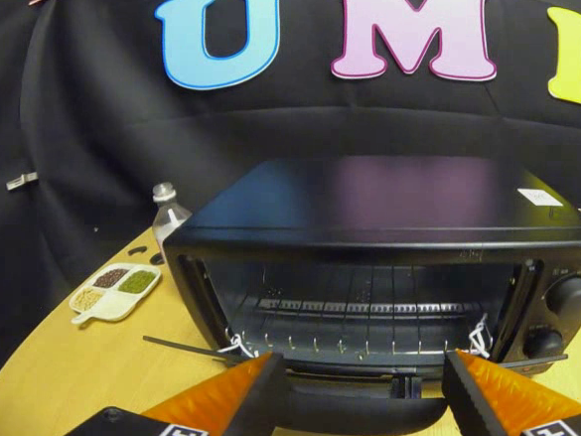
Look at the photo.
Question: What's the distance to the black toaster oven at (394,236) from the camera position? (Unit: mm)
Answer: approx. 190 millimeters

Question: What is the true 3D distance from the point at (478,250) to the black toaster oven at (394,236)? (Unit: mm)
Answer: approx. 52 millimeters

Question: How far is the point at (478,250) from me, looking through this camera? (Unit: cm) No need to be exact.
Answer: approx. 17 centimeters

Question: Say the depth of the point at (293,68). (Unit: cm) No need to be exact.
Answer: approx. 63 centimeters

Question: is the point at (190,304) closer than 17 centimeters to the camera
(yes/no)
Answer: no

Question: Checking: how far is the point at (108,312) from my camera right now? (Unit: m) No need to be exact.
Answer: approx. 0.44 meters

